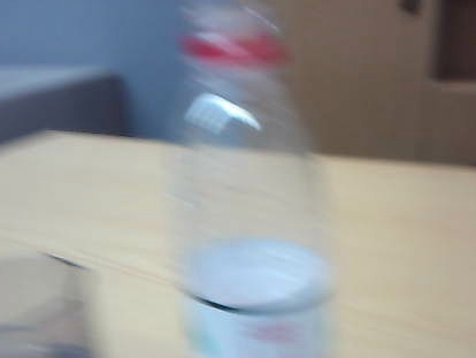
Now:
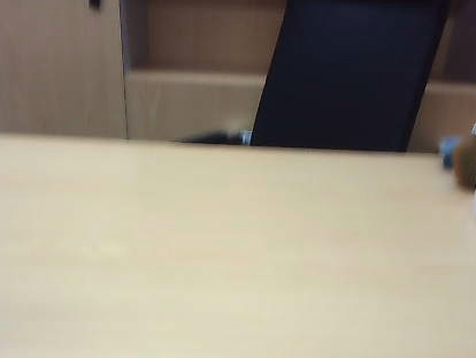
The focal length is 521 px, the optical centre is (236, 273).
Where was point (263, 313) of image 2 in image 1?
out of view
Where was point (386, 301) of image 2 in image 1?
out of view
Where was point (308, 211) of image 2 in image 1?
out of view
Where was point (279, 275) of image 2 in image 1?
out of view
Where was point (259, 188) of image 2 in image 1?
out of view
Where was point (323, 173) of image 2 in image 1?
out of view
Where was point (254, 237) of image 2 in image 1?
out of view
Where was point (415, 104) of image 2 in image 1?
out of view
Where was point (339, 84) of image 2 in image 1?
out of view
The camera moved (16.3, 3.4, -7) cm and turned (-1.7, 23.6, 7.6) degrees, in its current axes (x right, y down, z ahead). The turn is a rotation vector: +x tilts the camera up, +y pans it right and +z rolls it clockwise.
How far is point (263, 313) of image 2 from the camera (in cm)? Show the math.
In image 1: out of view, so can't triangulate
Depth by eye: about 45.1 cm
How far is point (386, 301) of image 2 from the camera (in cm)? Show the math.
In image 1: out of view, so can't triangulate
Depth by eye: about 48.3 cm
